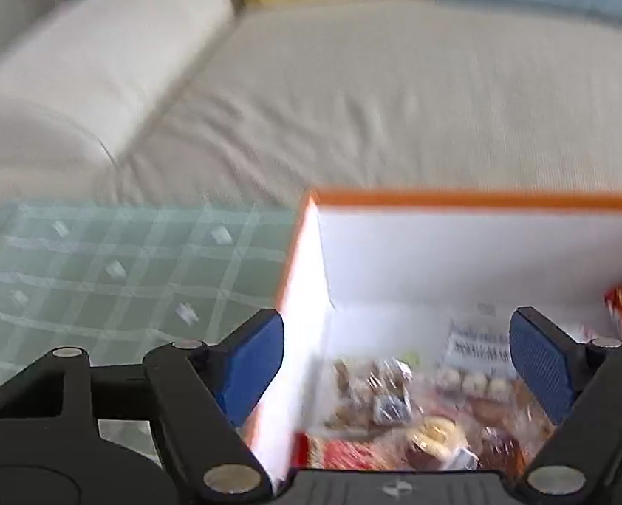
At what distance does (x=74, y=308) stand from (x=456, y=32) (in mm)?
620

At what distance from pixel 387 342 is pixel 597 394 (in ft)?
1.04

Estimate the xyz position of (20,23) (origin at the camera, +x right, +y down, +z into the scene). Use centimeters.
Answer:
(-141.4, -101.0, 218.0)

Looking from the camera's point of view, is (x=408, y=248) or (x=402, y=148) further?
(x=402, y=148)

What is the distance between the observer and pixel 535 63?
2.121ft

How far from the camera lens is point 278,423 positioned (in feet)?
0.90

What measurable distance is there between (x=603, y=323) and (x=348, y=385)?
0.641 feet

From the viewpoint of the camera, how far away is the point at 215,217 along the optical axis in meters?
0.52

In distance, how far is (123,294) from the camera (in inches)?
18.14

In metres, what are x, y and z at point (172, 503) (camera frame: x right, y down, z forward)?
(-0.017, 0.030, 0.060)

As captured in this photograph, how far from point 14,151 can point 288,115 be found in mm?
379

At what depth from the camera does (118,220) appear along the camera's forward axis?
53.6 cm

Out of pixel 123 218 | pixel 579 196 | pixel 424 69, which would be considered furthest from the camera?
pixel 424 69

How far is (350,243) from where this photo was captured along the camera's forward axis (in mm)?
375

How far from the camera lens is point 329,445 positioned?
30.5 centimetres

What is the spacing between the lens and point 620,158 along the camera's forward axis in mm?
512

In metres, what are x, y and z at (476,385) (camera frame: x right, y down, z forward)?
(0.101, 0.085, 0.330)

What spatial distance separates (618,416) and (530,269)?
0.32m

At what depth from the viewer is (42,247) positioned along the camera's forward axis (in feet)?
1.70

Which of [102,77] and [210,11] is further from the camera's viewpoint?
[210,11]

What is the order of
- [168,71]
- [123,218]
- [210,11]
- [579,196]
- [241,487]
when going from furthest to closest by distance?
1. [210,11]
2. [168,71]
3. [123,218]
4. [579,196]
5. [241,487]

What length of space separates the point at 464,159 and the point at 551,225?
0.21 metres

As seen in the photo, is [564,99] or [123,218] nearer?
[123,218]
